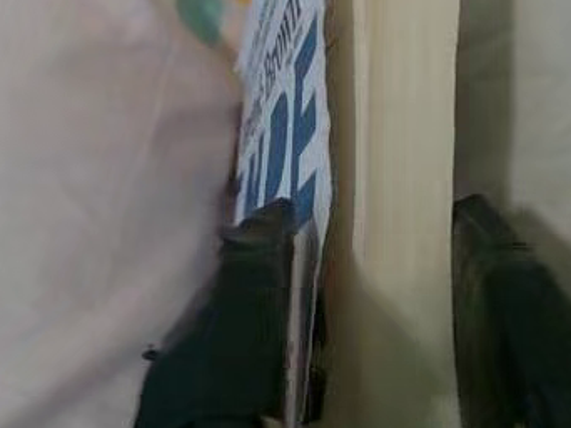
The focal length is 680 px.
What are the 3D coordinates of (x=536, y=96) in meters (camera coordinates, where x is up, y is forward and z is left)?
(0.021, 0.116, -0.044)

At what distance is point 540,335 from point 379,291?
0.087 ft

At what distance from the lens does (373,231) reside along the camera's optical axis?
0.099m

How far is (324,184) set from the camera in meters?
0.100

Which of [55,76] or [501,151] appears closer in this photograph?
[501,151]

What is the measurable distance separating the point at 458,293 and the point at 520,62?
0.163ft

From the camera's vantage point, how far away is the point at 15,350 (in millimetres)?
201

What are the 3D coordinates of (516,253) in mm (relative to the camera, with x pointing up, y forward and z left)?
(-5, 87, -30)

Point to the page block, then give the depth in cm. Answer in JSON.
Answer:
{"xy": [401, 87], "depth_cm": 10.3}

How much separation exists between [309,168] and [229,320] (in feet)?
0.127

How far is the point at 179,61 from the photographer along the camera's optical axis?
0.788 feet

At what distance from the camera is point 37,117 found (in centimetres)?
21.7

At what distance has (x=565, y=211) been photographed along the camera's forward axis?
0.107m

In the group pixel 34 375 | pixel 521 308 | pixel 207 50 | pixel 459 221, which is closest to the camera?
pixel 521 308

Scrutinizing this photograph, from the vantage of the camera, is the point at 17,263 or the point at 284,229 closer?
the point at 284,229

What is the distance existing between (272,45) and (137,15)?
9.7 cm

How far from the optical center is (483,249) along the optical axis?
9.0cm

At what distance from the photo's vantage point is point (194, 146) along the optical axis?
0.240 meters
